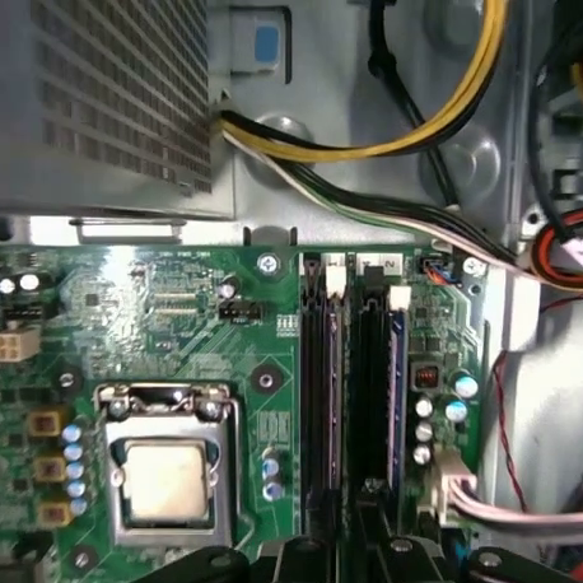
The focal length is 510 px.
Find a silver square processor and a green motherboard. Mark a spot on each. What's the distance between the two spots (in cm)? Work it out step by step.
Silver square processor: at (167, 471), depth ≈ 19.0 cm
Green motherboard: at (107, 419), depth ≈ 18.8 cm
Gap in the image plane ≈ 3.0 cm
Depth gap = 19.0 - 18.8 = 0.2 cm
Total distance = √(gap in the image plane² + depth gap²) = √(3.0² + 0.2²) = 3.0 cm
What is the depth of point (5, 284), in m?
0.174
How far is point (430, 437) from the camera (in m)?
0.184
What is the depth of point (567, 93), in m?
0.162
